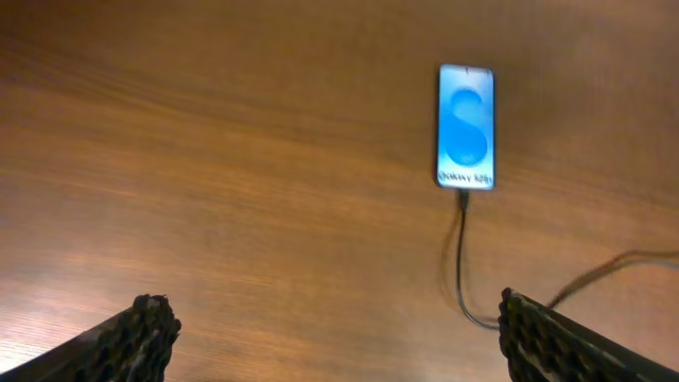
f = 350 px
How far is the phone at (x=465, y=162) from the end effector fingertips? Close to 37.3 cm.
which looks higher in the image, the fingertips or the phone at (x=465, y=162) In the image, the phone at (x=465, y=162) appears higher than the fingertips.
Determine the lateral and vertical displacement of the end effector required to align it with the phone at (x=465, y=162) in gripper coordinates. The gripper should go 15.5 cm to the right and 8.4 cm down.
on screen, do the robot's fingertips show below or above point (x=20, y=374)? The robot's fingertips appear above point (x=20, y=374) in the picture.
